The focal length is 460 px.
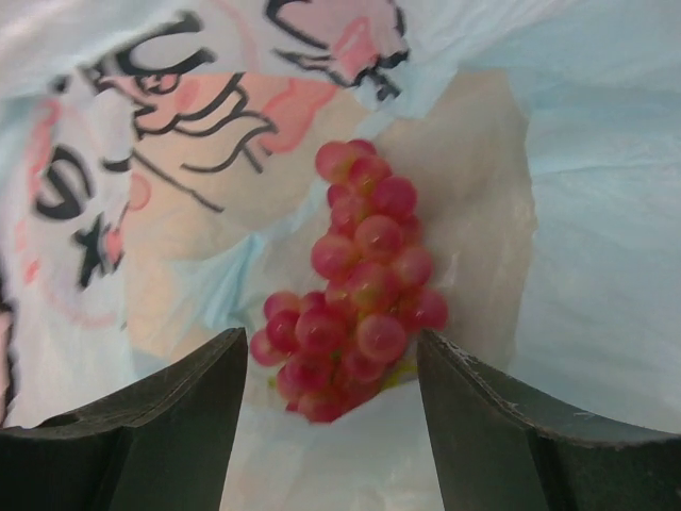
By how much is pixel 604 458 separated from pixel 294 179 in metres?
0.22

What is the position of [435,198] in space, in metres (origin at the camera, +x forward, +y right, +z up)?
(0.199, 0.041, 0.024)

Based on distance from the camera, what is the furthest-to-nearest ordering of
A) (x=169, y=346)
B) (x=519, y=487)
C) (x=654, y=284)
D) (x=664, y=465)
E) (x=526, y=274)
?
(x=169, y=346), (x=526, y=274), (x=654, y=284), (x=519, y=487), (x=664, y=465)

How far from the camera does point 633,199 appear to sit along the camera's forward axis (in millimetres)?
152

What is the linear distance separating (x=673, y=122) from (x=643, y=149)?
11mm

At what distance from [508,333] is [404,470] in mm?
71

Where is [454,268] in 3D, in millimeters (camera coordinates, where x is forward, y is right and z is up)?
(190, 47, -6)

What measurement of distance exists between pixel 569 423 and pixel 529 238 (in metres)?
0.11

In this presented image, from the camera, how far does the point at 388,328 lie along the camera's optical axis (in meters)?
0.17

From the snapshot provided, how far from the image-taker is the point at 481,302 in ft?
0.59

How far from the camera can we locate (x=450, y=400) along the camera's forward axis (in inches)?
3.98

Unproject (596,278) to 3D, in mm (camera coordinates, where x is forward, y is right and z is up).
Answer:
(157, 87, -8)

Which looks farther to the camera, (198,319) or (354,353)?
(198,319)

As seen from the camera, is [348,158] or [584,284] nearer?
[584,284]

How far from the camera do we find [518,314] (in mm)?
172

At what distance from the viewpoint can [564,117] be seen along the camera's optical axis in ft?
0.55

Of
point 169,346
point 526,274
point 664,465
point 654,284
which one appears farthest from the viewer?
point 169,346

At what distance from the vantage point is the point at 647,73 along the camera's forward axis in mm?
152

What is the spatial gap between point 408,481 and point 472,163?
13.3 centimetres

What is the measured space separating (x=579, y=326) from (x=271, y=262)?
0.510 feet

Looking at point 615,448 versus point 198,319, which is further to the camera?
point 198,319

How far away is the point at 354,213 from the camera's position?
0.595ft

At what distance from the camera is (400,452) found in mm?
191
